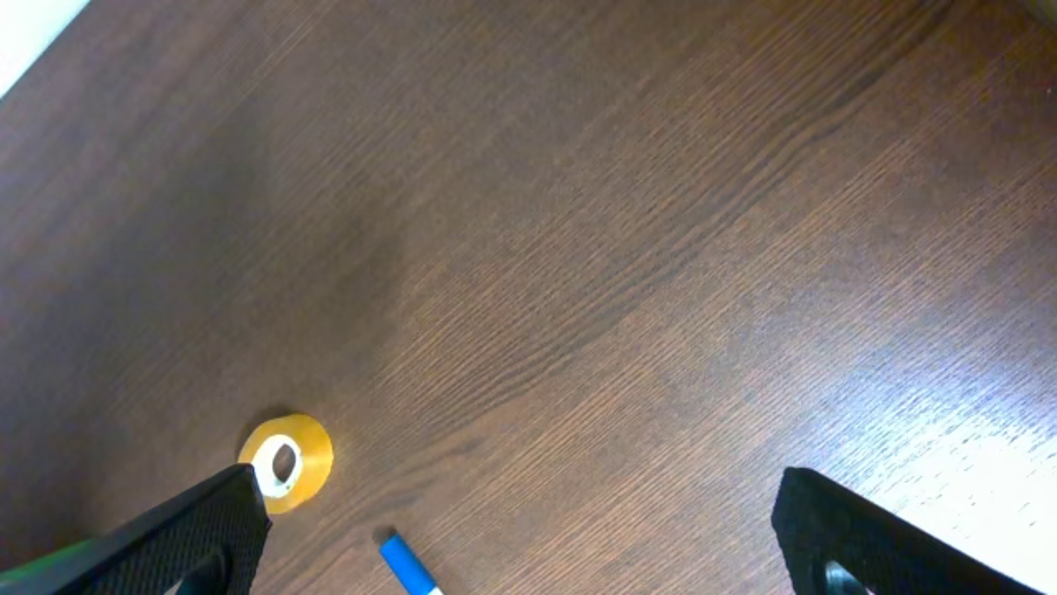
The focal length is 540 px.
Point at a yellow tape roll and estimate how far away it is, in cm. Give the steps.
Pixel: (294, 430)
Opposite edges: (269, 422), (311, 497)
Apparent size = sqrt((311 - 269)^2 + (497 - 422)^2) = 86 px
Physical size ≈ 5.2 cm
Depth = focal length * physical size / apparent size = 540 * 5.2 / 86 = 32.7 cm
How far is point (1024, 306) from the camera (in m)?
0.269
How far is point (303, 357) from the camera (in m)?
0.340
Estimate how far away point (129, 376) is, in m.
0.363
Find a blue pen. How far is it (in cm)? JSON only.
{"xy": [405, 571], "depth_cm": 30.9}
